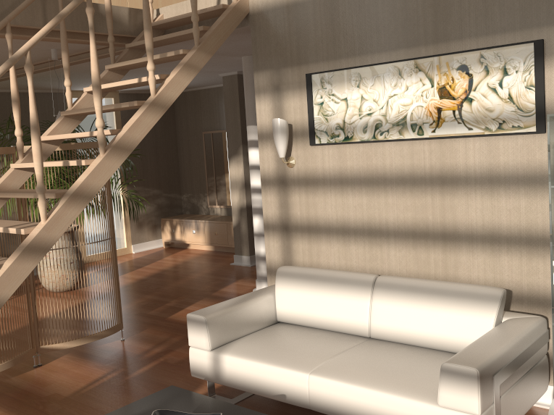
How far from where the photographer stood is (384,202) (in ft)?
13.6

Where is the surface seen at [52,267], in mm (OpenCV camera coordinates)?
(-2481, 665, 6988)

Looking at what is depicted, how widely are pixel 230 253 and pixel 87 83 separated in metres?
3.00

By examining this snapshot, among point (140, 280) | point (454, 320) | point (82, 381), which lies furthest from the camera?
point (140, 280)

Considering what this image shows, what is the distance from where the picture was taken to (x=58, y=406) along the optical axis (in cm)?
397

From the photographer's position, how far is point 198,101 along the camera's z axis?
384 inches

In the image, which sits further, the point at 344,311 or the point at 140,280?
the point at 140,280

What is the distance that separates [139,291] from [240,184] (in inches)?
74.2

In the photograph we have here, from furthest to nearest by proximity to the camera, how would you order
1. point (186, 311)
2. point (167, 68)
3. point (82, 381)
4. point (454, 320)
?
point (167, 68) → point (186, 311) → point (82, 381) → point (454, 320)

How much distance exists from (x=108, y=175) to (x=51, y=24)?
2.92 ft

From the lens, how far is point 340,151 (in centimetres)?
430

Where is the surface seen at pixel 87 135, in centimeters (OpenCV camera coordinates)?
(-119, -45, 396)

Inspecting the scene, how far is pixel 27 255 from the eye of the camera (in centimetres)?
332

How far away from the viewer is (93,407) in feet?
12.9

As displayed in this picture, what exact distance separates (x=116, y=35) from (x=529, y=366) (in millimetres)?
3760

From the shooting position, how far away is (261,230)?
6.53 meters

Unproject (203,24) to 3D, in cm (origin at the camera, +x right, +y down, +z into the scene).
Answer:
(-57, -141, 493)

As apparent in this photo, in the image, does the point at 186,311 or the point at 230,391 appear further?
the point at 186,311

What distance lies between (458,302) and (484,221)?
59cm

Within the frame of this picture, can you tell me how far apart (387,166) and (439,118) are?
0.46m

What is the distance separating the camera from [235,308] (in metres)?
3.91

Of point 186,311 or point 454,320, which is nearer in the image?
point 454,320

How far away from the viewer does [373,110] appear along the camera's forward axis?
4.09 metres
